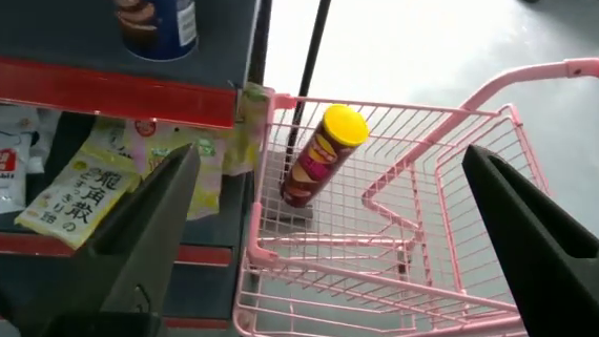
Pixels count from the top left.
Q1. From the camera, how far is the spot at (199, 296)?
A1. Roughly 98.0cm

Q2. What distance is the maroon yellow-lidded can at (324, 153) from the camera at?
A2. Roughly 50.2cm

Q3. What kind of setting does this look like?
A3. A store-like shelf area

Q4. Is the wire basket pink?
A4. Yes, the wire basket is pink.

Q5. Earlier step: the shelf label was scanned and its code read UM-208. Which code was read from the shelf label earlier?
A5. UM-208

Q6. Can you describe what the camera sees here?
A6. A pink wire cart stands beside dark shelves with red edges, and a tube-shaped can is inside it. The shelves hold packaged goods, including bags and part of a dark blue can. Dark gripper fingers show at the left and right sides of the view.

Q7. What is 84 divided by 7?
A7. 12

